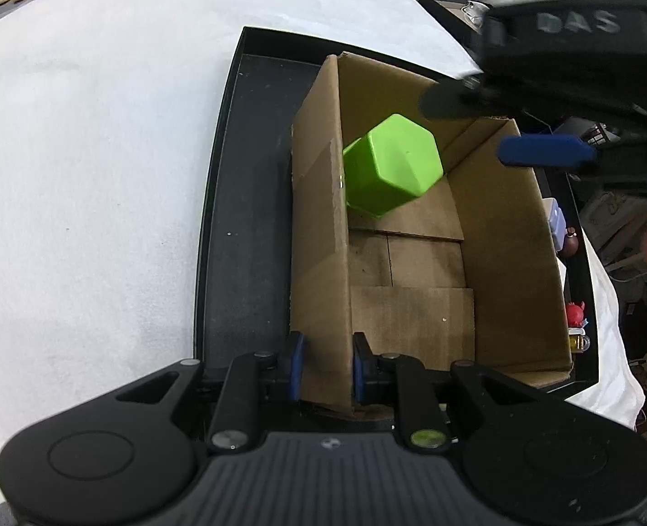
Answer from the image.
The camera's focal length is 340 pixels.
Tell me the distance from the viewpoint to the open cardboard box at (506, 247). About 21 cm.
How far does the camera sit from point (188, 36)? About 27 cm.
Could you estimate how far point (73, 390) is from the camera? About 16 cm.
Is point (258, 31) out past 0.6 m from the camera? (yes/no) No.
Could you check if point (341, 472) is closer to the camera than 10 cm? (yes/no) Yes.
